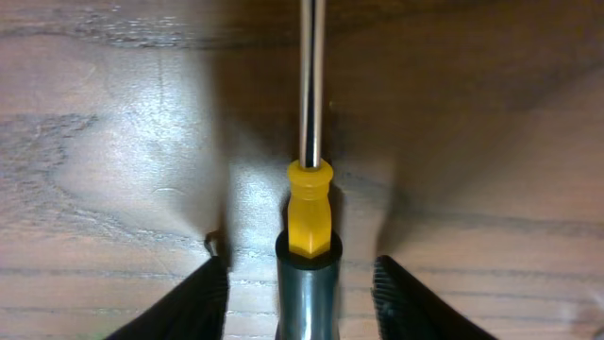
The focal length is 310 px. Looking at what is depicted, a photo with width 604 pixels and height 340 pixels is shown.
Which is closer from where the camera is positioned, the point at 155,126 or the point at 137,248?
the point at 155,126

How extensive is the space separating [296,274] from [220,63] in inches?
2.08

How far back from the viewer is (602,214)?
3.79 inches

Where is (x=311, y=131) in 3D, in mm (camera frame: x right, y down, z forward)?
(3, -8, 69)

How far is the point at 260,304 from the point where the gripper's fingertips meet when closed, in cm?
2.6

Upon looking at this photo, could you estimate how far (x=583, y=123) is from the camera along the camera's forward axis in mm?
78

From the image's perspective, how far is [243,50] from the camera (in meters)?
0.064

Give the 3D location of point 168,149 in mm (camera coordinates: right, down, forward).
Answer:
(-32, -5, 75)

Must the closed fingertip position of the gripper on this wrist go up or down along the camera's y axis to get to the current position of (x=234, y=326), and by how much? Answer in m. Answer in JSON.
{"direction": "down", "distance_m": 0.026}

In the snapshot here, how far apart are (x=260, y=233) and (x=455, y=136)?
0.198 feet

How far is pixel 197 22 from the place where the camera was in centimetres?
6.1

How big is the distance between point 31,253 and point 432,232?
12.3 cm

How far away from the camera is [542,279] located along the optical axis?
0.112 metres

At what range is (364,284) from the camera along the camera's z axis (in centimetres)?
10.8

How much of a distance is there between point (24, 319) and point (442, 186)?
148 mm

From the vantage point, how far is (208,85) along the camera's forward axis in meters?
0.068

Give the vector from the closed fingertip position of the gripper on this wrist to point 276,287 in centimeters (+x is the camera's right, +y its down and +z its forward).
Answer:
(-0.8, 0.6, 1.1)

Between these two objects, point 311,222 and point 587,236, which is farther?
point 587,236

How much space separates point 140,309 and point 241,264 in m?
0.044

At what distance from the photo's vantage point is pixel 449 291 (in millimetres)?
113

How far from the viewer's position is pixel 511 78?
0.071 meters

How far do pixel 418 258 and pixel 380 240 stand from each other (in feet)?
0.056

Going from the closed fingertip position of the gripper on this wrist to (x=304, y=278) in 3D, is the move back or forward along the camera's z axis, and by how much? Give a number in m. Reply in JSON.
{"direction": "back", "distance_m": 0.018}

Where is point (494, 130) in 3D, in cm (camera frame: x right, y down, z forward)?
(5.0, -1.0, 7.8)
